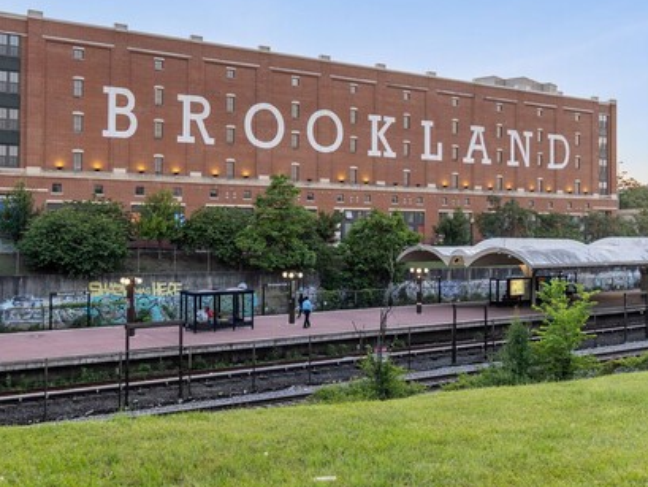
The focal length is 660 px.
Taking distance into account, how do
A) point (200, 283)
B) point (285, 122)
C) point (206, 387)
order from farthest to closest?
point (285, 122), point (200, 283), point (206, 387)

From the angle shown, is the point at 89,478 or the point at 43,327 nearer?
the point at 89,478

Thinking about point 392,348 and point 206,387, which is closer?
point 206,387

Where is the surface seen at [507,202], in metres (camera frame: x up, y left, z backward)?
(4.56, -20.14, -74.93)

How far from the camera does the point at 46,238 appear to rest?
3438cm

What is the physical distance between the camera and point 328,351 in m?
28.7

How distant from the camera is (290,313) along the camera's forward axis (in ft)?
111

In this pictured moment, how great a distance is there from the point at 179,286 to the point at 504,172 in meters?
54.5

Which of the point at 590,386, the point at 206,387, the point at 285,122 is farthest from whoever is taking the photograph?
the point at 285,122

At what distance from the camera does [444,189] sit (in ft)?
248

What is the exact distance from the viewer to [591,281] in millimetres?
53645

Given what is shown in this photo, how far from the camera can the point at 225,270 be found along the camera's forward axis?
131 ft

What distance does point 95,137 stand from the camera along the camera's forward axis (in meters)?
55.1

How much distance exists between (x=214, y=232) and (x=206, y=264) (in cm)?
207

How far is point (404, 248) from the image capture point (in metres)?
43.6

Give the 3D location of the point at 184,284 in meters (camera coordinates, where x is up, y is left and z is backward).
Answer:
(-2.31, 7.86, -36.85)

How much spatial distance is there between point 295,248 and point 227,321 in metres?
10.2

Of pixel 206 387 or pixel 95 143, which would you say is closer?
pixel 206 387

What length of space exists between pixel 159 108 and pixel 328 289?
2643 centimetres

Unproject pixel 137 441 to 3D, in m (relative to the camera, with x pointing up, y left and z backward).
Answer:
(-2.24, 2.12, -7.38)

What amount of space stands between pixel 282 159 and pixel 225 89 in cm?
861

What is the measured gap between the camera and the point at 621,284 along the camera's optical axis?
2173 inches

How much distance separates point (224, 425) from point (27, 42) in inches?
2062
